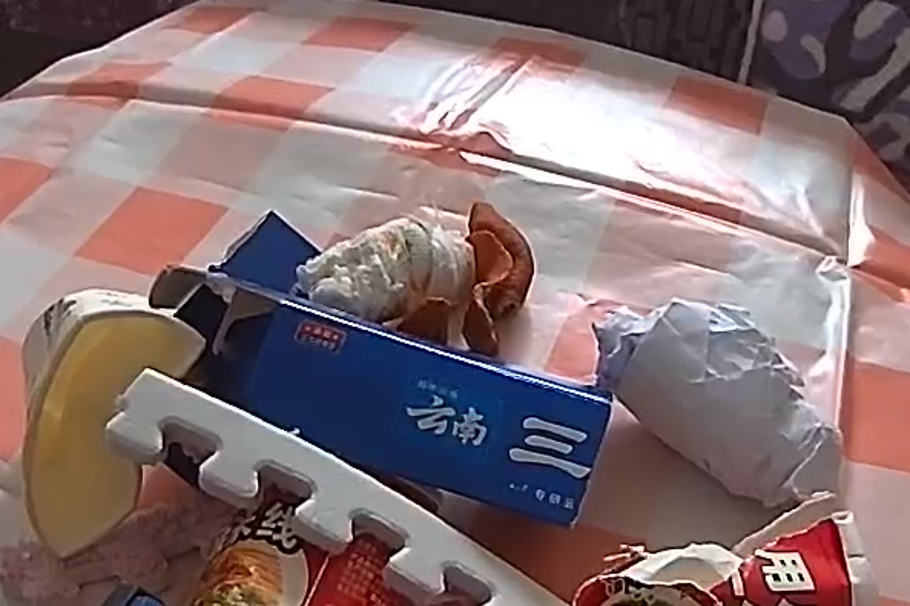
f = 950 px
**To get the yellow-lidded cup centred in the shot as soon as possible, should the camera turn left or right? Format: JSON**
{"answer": "left"}

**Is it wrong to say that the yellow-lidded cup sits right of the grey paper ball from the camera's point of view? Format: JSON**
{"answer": "yes"}

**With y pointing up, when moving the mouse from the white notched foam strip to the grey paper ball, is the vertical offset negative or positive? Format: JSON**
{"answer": "positive"}

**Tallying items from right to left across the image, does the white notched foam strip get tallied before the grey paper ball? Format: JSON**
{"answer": "no"}

